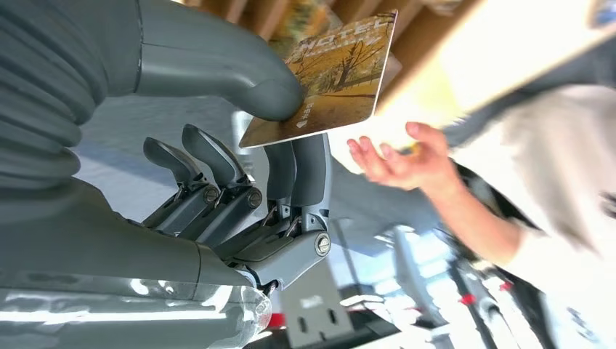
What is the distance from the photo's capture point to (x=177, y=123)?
134.4 centimetres

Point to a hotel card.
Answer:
(330, 75)

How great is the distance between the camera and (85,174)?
1.447m
